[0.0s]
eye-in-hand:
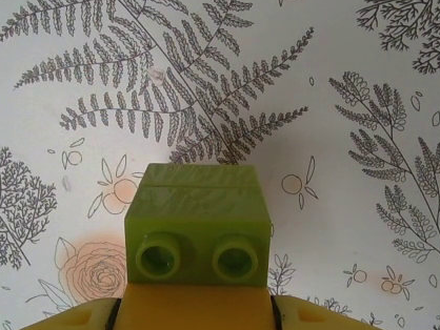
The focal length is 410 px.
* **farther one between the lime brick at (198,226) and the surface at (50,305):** The surface at (50,305)
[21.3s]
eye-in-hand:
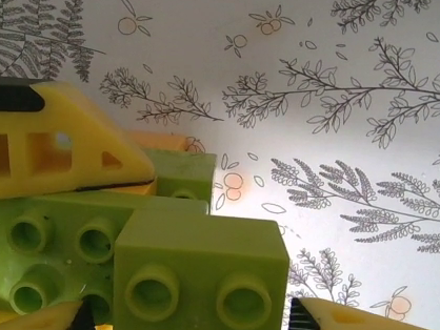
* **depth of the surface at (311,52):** 18.4cm
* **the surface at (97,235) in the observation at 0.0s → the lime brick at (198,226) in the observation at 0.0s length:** 9.7cm
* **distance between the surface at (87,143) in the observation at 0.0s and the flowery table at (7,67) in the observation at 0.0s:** 4.2cm
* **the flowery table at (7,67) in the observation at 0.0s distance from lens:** 15.0cm
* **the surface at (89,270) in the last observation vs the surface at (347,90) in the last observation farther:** The surface at (347,90) in the last observation
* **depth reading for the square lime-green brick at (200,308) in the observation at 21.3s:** 7.8cm
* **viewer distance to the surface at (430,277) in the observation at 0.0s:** 18.0cm
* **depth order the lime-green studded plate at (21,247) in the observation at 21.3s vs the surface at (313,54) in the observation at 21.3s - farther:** The surface at (313,54) in the observation at 21.3s
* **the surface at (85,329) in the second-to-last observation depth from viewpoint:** 7.4cm
